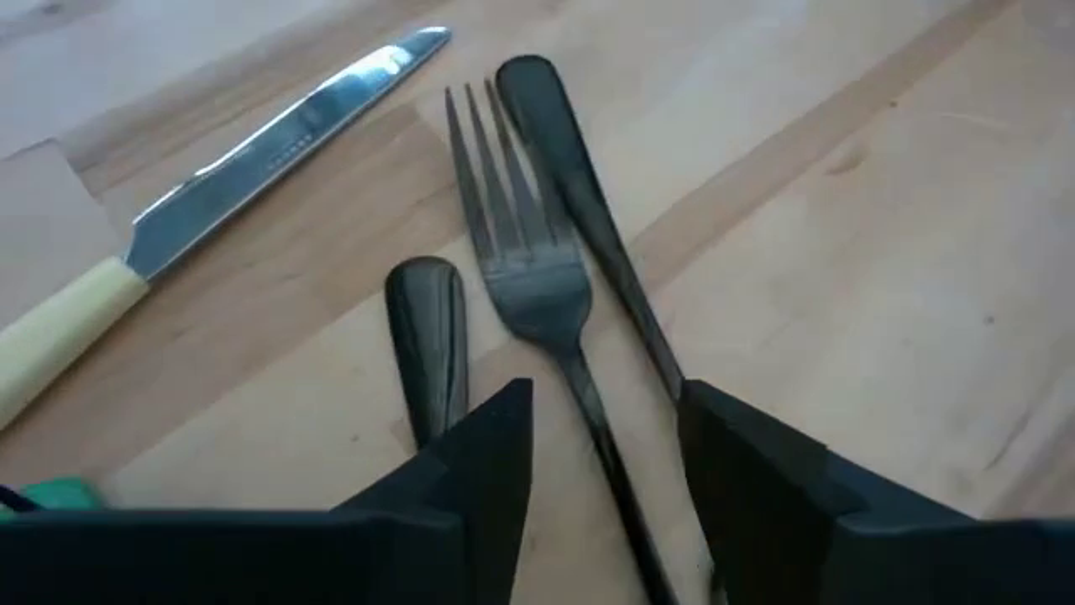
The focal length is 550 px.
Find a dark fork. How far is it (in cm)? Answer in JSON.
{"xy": [528, 254], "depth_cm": 14.4}
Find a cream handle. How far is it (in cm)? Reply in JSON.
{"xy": [46, 338], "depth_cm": 12.4}
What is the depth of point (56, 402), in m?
0.12
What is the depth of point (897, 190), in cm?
16.9
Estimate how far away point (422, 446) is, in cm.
12.7
